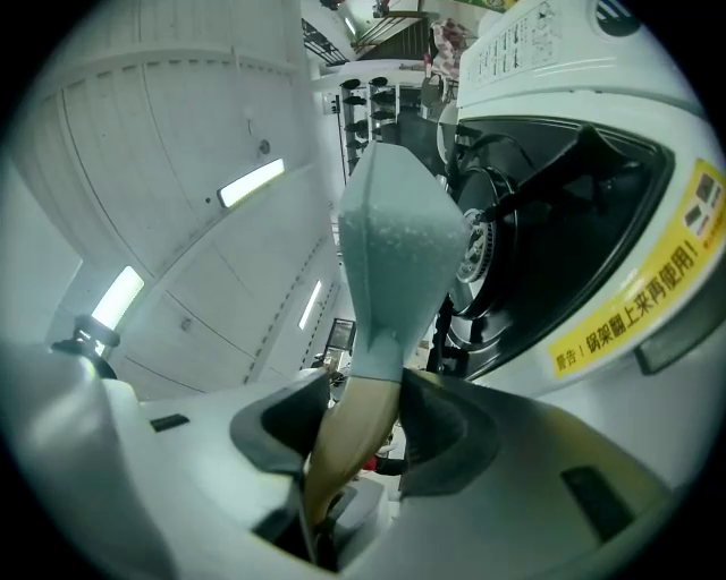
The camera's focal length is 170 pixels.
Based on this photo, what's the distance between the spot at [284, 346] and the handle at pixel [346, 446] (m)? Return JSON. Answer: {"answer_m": 3.58}
